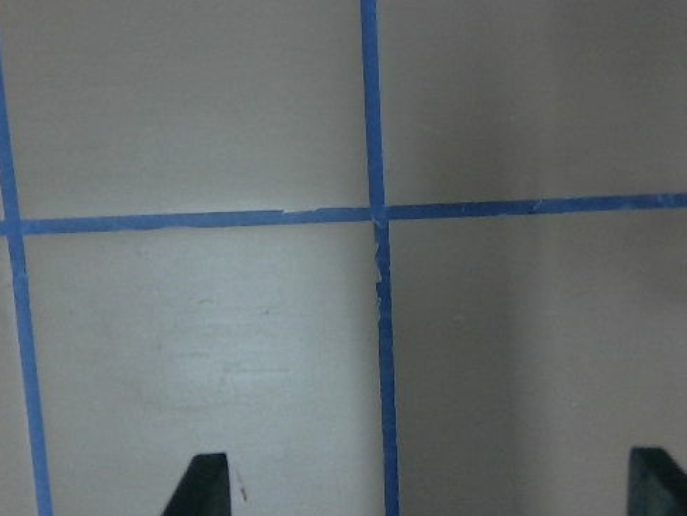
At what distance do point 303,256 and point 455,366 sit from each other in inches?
5.43

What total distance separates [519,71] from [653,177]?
0.120m

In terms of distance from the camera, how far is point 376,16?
1.415 feet

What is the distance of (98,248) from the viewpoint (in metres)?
0.474

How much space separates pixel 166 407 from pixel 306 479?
0.118 m

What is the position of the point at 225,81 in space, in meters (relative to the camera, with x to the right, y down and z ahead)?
(-0.080, -0.120, 0.445)

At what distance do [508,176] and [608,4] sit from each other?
13.1 centimetres

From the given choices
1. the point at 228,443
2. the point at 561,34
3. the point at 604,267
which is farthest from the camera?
the point at 228,443

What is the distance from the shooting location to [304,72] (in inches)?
17.37

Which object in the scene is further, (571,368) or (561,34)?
(571,368)

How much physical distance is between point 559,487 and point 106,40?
45.8 cm

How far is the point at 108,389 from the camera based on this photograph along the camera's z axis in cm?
49.6

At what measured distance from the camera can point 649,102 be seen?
43.5 cm

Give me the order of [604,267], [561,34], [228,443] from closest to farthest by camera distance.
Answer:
[561,34], [604,267], [228,443]

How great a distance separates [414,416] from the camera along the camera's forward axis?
0.490 metres

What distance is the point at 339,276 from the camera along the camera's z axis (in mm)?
471

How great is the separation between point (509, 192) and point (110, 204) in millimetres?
279

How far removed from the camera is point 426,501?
1.655 feet

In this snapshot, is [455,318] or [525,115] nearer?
[525,115]

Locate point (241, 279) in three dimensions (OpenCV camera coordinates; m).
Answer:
(-0.073, 0.015, 0.474)

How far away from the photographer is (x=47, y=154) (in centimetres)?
46.1

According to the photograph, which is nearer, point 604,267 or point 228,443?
point 604,267

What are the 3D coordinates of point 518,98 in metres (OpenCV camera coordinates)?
(0.119, -0.109, 0.438)
